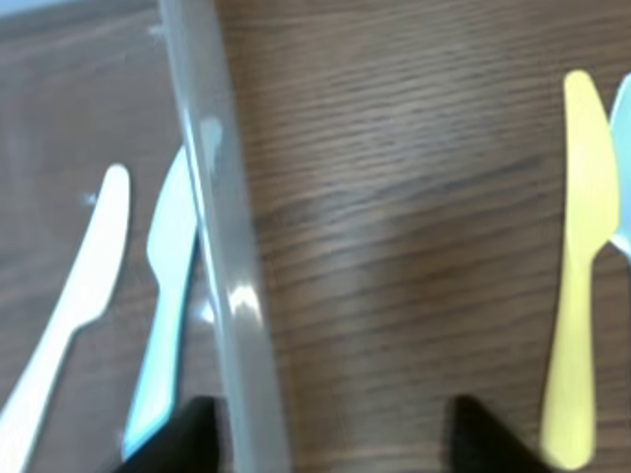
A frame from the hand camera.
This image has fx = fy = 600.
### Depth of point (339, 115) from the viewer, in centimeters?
The depth is 27.6 centimeters.

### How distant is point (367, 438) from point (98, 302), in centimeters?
Straight line: 14.6 centimeters.

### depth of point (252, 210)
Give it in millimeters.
It's 286 millimeters away.

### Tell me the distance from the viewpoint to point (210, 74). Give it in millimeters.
Estimated at 271 millimeters.

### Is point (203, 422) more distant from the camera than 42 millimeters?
Yes

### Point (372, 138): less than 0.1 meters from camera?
No

